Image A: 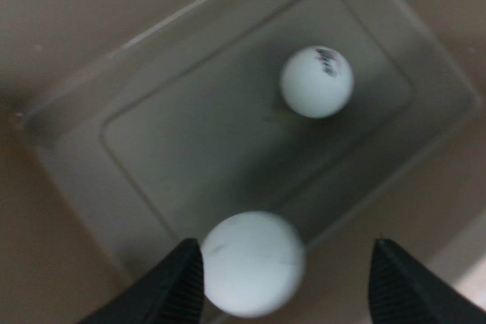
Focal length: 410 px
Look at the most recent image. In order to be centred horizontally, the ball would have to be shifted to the left.
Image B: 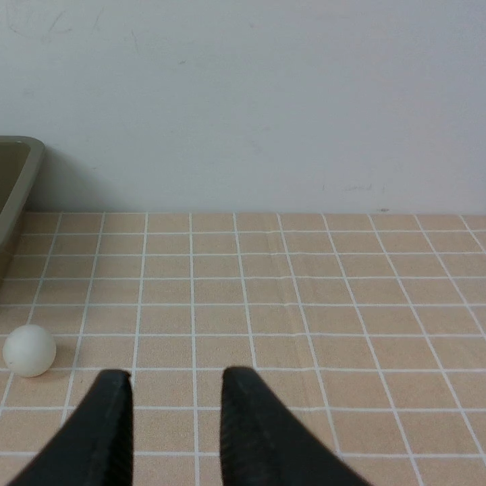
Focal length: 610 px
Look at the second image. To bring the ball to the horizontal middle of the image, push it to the right.
